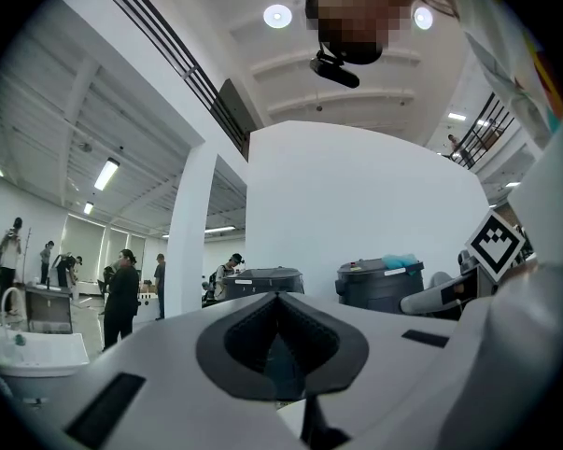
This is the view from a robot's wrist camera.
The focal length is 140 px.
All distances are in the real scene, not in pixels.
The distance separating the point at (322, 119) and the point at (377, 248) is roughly 5.40 m.
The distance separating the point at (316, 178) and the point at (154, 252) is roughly 6.20 m.
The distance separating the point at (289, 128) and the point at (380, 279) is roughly 2.71 m.
